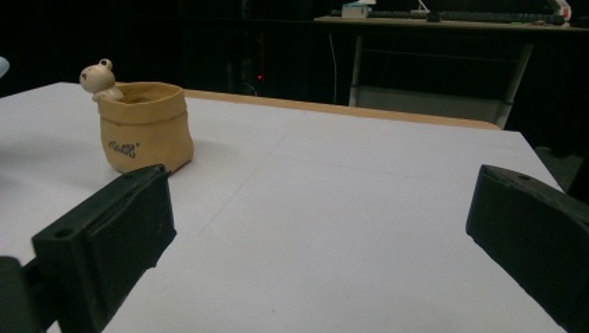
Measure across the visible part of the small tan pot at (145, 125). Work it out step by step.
Real size ≈ 7.8 cm
Opposite edges: (101, 131), (188, 125)
Size in pixels = sqrt((188 - 101)^2 + (131 - 125)^2) = 87 px
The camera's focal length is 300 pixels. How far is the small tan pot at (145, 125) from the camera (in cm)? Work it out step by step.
Distance from the camera = focal length * real size / size in pixels = 300 * 7.8 / 87 = 26.9 cm
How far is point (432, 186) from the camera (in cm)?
27.7
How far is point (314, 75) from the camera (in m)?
1.69
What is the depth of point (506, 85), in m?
1.46
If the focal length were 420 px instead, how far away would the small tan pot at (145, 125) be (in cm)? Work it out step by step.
Distance from the camera = focal length * real size / size in pixels = 420 * 7.8 / 87 = 37.7 cm
